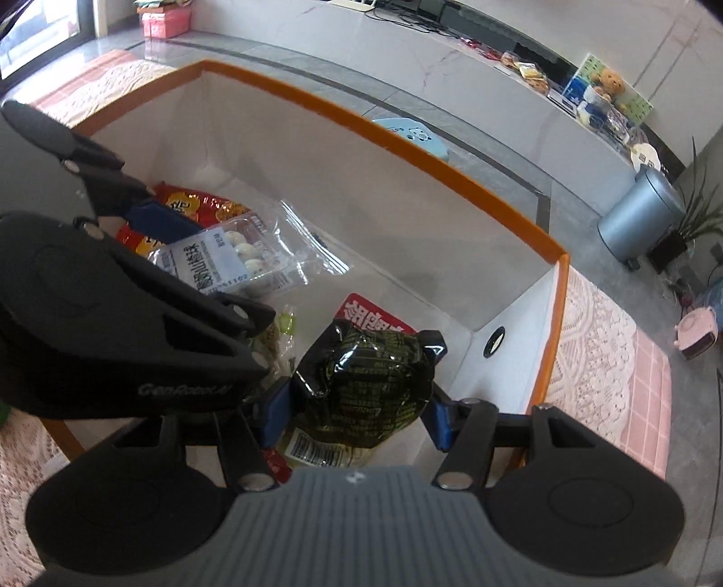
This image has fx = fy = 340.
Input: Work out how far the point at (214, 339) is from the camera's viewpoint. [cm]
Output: approx. 9.3 cm
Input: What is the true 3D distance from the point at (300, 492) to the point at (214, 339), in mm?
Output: approx. 56 mm
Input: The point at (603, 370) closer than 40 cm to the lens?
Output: yes
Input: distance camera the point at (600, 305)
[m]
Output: approx. 0.332 m
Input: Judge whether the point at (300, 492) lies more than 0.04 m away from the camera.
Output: yes
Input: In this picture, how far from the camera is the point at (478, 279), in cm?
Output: approx. 21.7 cm
